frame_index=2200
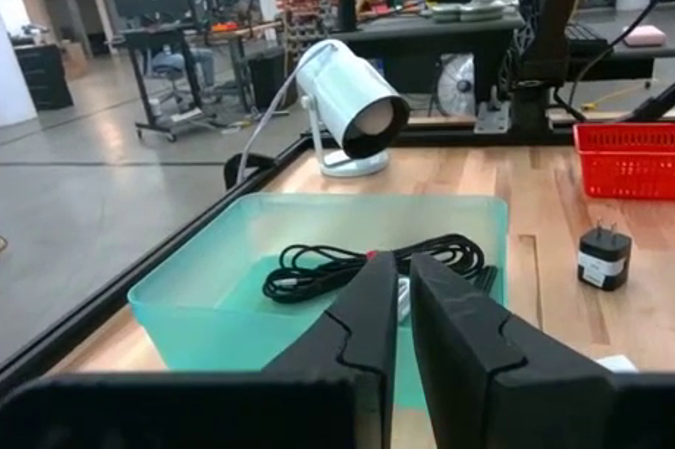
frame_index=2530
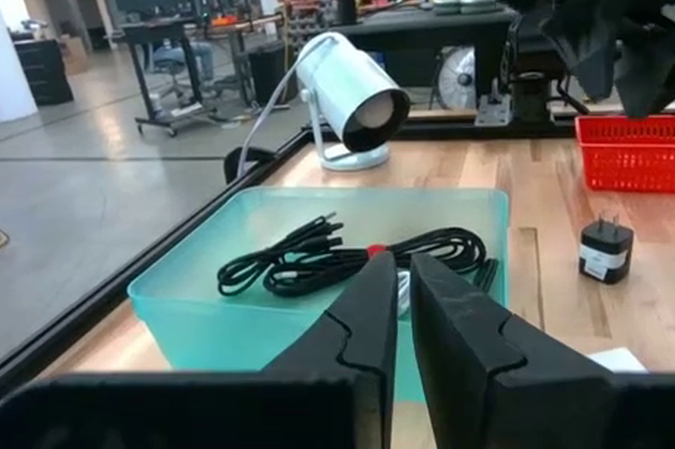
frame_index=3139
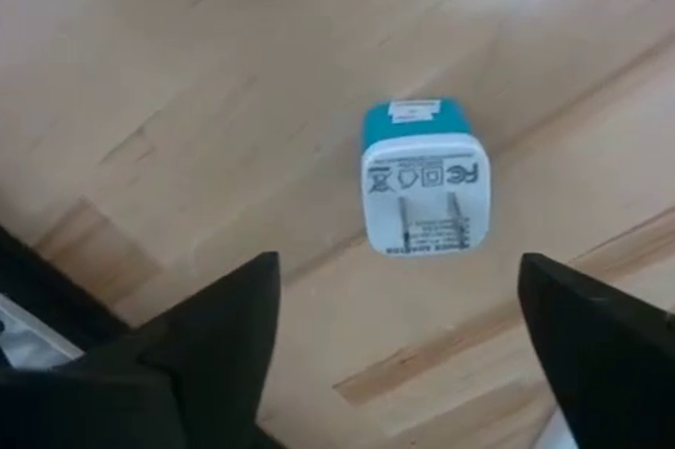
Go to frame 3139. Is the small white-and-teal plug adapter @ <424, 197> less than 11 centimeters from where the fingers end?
Yes
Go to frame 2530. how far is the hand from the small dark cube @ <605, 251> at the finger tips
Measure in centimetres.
35.6 centimeters
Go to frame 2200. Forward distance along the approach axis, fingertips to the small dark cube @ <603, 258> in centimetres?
26.6 centimeters
